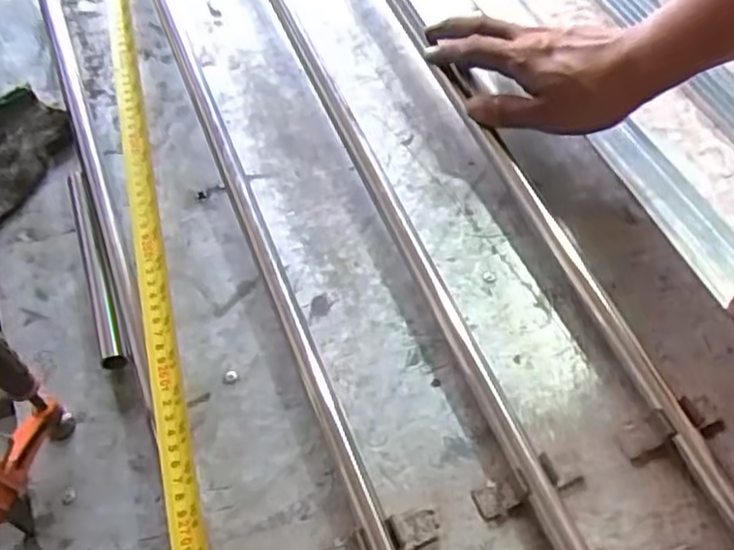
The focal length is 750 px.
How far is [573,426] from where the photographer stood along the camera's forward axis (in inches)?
19.04

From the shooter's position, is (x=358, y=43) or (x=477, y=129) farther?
(x=358, y=43)

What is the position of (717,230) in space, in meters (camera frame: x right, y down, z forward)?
(0.765, -0.096, 1.630)

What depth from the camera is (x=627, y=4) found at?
208.4 cm

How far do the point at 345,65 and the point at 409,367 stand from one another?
12.23 inches

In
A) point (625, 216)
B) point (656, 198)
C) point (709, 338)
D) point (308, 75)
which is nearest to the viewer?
point (709, 338)

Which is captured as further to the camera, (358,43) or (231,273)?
(358,43)

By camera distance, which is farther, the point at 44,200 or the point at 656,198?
the point at 656,198

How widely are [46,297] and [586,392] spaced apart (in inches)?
15.36

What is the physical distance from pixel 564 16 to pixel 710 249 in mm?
857

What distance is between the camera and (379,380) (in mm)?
503

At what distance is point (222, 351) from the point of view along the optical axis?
0.519m

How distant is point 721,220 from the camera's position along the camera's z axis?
5.461 ft

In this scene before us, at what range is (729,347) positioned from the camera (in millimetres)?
508

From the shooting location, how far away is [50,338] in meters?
0.531

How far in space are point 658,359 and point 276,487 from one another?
269mm

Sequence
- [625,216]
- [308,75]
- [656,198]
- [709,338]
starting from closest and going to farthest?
1. [709,338]
2. [625,216]
3. [308,75]
4. [656,198]

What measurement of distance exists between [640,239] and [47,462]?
0.444m

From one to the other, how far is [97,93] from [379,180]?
29.0 centimetres

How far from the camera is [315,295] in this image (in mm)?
541

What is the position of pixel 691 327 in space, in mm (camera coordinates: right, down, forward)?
(226, 37, 519)

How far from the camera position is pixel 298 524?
453mm

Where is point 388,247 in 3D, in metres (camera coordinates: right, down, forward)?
(0.016, -0.021, 0.562)
